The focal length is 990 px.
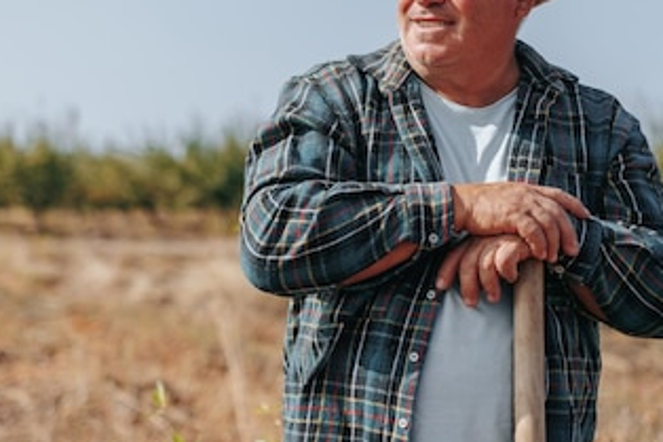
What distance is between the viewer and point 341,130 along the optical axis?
1.80 meters

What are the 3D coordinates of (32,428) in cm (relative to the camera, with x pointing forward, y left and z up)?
(482, 143, -99)

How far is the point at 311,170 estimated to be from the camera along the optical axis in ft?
5.65

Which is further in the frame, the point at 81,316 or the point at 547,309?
the point at 81,316

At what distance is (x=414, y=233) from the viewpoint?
64.0 inches

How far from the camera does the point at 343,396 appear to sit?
1.71 m

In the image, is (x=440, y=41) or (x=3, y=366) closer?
(x=440, y=41)

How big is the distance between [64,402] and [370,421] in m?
4.44

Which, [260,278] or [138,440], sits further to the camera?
[138,440]

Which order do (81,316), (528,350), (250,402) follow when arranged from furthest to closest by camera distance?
(81,316)
(250,402)
(528,350)

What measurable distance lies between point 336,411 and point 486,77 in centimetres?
68

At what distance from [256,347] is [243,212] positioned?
7157 mm

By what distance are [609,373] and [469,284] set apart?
566 cm

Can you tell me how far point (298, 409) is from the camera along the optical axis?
1.75 metres

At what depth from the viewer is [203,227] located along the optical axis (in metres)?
23.0

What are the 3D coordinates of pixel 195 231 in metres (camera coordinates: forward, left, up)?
(22.87, 3.11, -0.25)

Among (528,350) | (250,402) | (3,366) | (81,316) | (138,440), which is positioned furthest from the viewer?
(81,316)

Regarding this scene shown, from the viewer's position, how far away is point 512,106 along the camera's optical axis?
74.4 inches

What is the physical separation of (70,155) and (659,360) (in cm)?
1752

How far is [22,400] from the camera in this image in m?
5.96

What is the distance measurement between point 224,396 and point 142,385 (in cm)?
99

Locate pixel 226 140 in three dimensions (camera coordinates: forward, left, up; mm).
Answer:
(22814, 2375, 1833)

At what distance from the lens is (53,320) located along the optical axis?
9.70m
